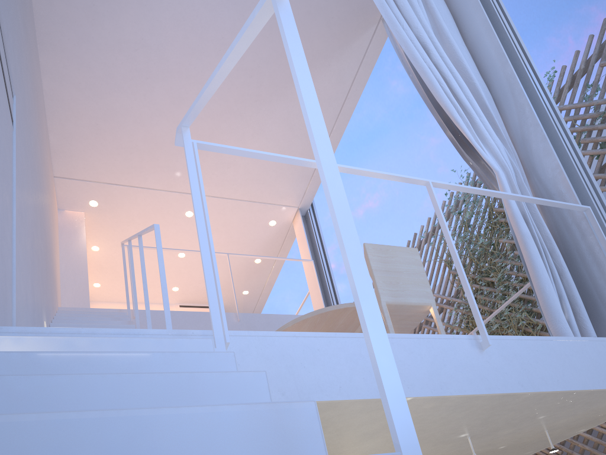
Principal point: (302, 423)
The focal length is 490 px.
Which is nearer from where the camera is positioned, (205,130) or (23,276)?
(23,276)

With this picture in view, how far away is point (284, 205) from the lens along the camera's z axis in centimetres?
382

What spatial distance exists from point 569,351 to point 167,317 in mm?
1140

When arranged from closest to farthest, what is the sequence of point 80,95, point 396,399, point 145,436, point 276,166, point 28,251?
point 396,399
point 145,436
point 28,251
point 80,95
point 276,166

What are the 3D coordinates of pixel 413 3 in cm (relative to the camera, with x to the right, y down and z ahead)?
(46, -176, 204)

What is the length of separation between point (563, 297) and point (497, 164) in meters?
0.61

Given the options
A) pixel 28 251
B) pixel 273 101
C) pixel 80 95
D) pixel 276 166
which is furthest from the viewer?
pixel 276 166

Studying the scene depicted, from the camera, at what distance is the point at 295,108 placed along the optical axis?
3.08 m

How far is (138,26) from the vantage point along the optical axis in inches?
98.3

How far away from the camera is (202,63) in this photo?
2.72 m

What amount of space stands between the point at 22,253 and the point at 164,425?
135 cm

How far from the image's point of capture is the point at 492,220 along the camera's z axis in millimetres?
4147

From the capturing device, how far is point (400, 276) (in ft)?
4.73

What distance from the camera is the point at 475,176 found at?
440 cm

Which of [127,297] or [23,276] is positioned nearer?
[23,276]

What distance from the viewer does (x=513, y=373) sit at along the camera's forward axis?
1.23 m

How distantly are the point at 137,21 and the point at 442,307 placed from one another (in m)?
3.36

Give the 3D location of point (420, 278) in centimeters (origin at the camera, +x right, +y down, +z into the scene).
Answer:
(35, -44, 147)

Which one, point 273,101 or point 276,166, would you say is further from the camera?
point 276,166

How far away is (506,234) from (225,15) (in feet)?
8.74

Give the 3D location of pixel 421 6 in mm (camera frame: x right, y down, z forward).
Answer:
(517, -1817, 2123)

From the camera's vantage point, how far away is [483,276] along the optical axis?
424cm

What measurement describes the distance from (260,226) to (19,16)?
2338mm
